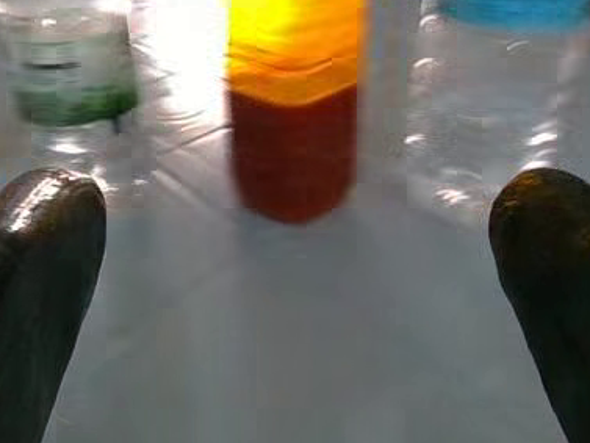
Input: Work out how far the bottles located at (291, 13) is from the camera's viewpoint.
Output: About 10.0 inches
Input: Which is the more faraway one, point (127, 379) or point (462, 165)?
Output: Point (462, 165)
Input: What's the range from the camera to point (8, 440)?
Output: About 2.7 inches
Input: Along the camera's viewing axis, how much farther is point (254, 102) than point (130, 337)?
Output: About 1.7 inches
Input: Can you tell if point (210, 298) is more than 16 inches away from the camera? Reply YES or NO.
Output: NO
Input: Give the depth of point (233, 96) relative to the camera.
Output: About 11.5 inches
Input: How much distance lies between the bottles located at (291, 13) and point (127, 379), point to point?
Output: About 6.1 inches
